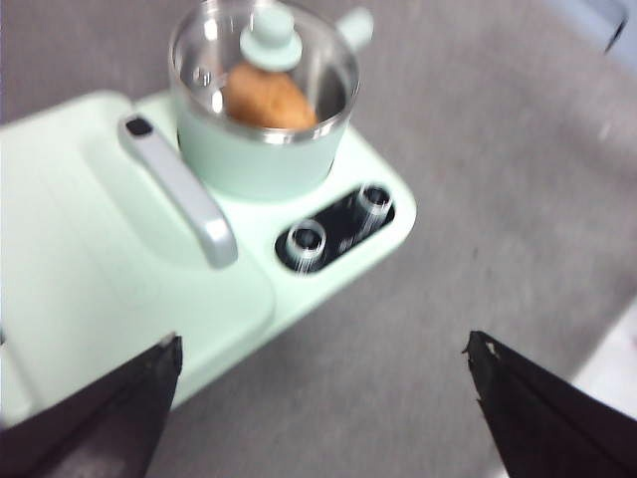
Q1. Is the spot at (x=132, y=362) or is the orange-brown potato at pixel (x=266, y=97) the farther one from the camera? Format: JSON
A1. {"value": "orange-brown potato at pixel (x=266, y=97)"}

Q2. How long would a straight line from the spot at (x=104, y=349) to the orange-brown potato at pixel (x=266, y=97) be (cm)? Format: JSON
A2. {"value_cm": 22.5}

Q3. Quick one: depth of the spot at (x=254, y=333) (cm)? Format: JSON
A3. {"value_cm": 33.8}

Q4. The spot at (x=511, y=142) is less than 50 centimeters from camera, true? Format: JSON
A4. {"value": false}

